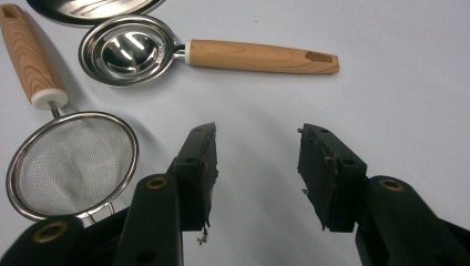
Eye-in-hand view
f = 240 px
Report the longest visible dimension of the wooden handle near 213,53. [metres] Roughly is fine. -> ~0.12 metres
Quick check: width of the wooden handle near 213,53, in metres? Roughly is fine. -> ~0.02 metres
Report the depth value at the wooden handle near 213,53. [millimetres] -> ~183 millimetres
